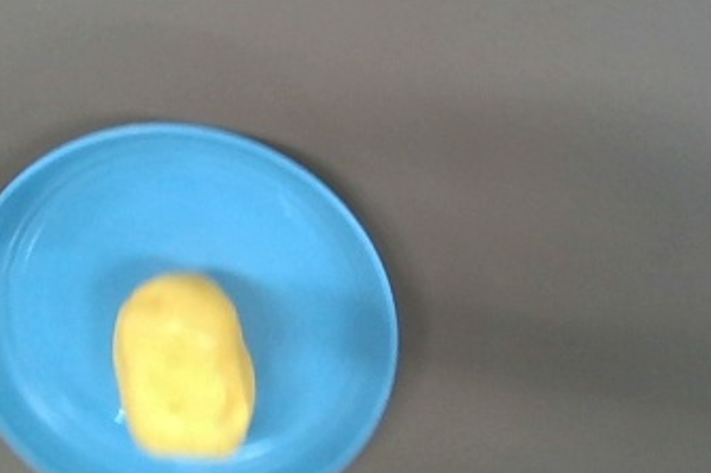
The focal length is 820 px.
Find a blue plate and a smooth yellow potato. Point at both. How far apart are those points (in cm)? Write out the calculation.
Blue plate: at (124, 206), depth ~ 36.6 cm
Smooth yellow potato: at (181, 355), depth ~ 33.9 cm
Difference across the image ~ 6.8 cm
Depth difference = 36.6 - 33.9 = 2.7 cm
Straight-line distance = sqrt(difference across the image**2 + depth difference**2) = sqrt(6.8**2 + 2.7**2) = 7.3 cm
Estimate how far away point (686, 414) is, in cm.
39.8
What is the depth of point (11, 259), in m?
0.37
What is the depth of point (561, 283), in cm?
37.9
